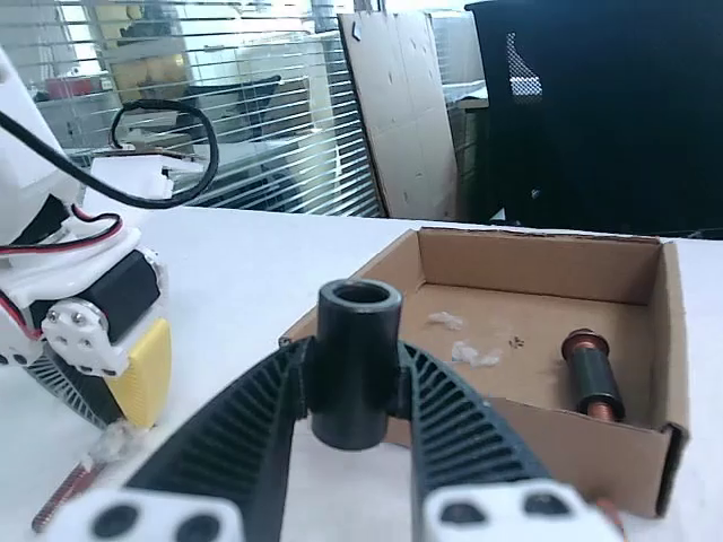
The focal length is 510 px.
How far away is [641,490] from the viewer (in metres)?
0.170

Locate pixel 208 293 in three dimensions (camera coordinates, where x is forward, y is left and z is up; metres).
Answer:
(0.406, 0.129, -0.017)

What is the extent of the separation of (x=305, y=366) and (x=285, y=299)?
10.51 inches

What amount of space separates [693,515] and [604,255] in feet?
0.500

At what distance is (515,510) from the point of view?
0.232ft

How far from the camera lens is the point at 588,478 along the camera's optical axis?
0.178 m

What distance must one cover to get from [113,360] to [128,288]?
2.7cm

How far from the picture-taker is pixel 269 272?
1.414ft

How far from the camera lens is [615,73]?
541 millimetres

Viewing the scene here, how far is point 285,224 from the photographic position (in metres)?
0.540

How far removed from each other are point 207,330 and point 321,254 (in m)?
0.134

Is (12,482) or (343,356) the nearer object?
(343,356)

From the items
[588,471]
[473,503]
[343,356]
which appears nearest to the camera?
[473,503]

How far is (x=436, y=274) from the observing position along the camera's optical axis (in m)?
0.354

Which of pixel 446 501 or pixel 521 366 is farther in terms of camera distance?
pixel 521 366

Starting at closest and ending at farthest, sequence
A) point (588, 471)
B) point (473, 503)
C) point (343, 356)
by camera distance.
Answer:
point (473, 503), point (343, 356), point (588, 471)

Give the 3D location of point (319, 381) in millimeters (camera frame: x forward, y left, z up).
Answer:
(120, 12, -26)

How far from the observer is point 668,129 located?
551mm

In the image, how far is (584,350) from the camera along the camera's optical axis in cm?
24.1

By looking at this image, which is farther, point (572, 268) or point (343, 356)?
point (572, 268)

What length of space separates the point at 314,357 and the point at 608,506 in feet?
0.417

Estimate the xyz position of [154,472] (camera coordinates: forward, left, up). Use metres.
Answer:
(0.080, 0.034, -0.032)

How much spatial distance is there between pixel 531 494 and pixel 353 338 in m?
0.050
